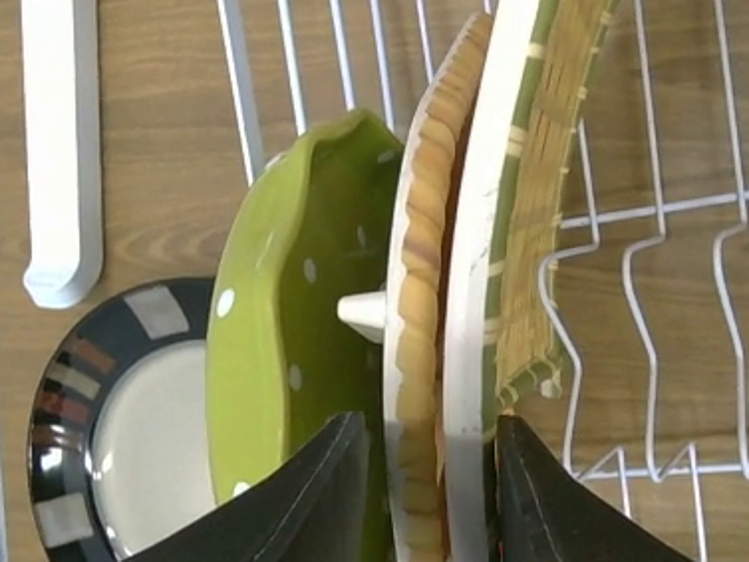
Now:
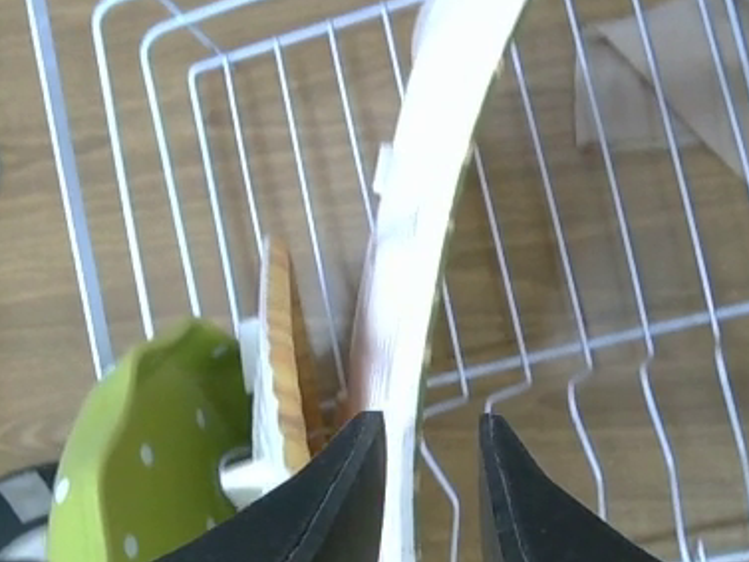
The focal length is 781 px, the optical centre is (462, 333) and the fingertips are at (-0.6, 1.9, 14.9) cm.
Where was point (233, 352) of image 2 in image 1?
[395, 160]
